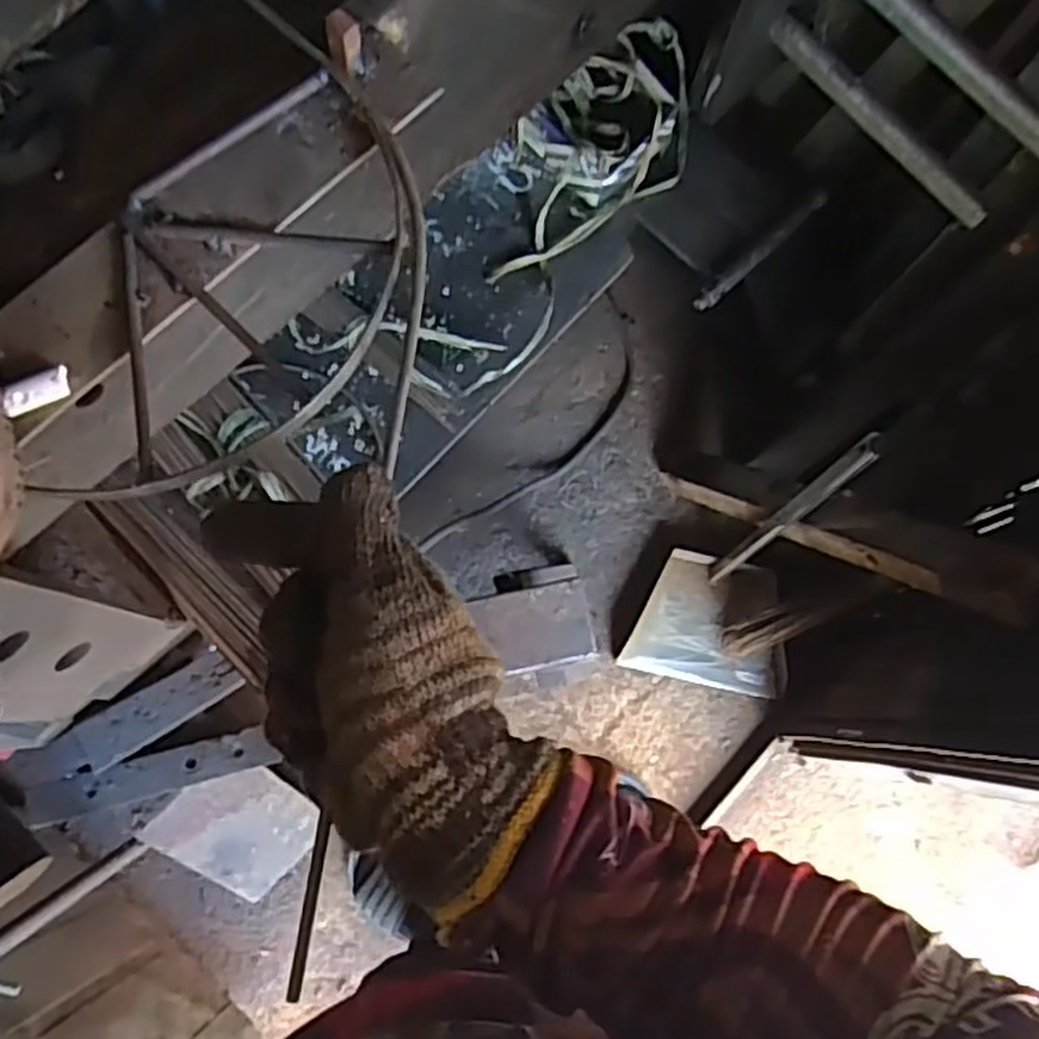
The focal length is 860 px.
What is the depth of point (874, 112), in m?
0.747
